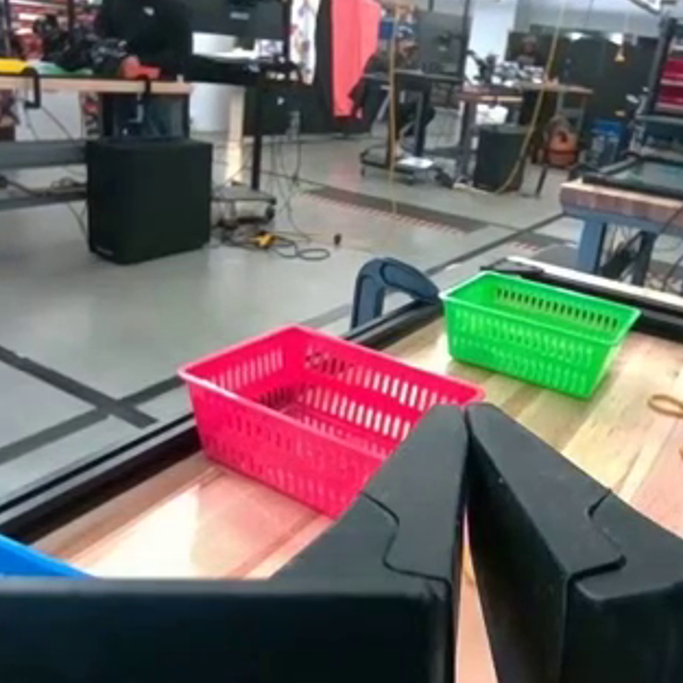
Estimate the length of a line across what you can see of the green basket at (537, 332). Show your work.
True span ≈ 14.3 cm
Edge pixels: (445, 306), (615, 355)
Apparent span = √((615 − 445)² + (355 − 306)²) = 177 px
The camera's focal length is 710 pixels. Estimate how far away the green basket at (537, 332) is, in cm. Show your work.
Depth = focal length × true span ÷ apparent span = 710 × 14.3 ÷ 177 = 57.4 cm
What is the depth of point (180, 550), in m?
0.35
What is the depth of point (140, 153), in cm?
335.0
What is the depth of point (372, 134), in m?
5.75
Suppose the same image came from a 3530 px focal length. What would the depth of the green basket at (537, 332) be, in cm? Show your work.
Depth = focal length × true span ÷ apparent span = 3530 × 14.3 ÷ 177 = 285.2 cm
